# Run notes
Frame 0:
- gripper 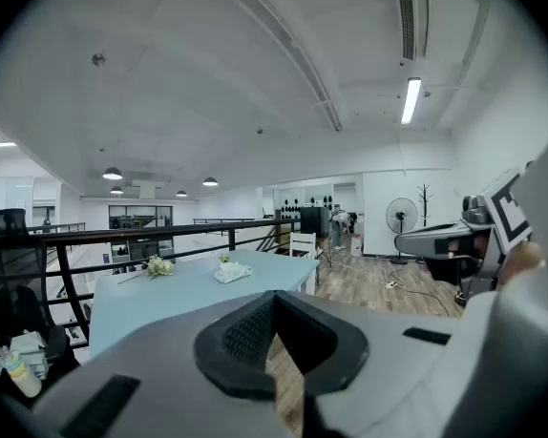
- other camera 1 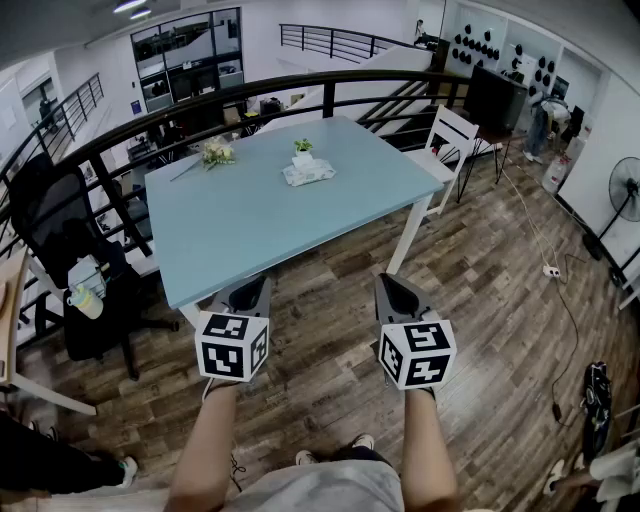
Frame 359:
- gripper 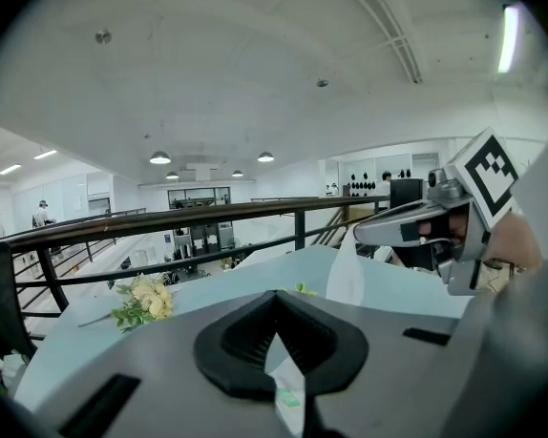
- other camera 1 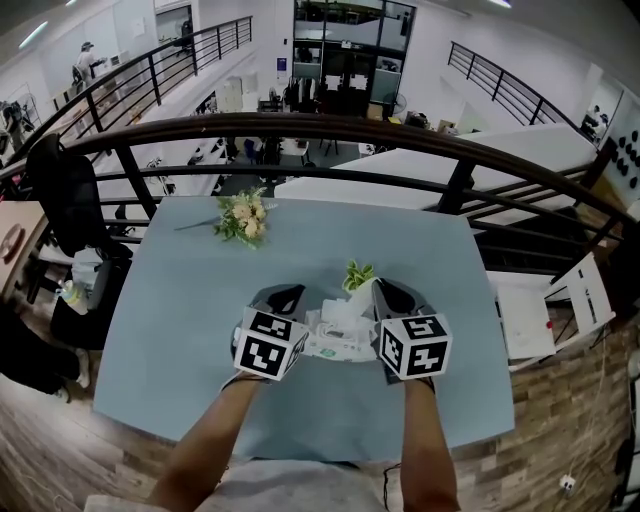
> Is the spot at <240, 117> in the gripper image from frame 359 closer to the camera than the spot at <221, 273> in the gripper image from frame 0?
Nope
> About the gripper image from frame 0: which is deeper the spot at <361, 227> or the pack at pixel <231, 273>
The spot at <361, 227>
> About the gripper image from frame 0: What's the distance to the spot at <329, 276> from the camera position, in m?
2.36m
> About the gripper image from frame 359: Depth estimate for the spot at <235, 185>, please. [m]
6.34m
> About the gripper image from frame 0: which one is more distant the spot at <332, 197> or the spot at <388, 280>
The spot at <332, 197>
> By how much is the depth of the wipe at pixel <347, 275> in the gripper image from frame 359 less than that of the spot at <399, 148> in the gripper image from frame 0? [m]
2.43m
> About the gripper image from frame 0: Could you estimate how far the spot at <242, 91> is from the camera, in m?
2.16m
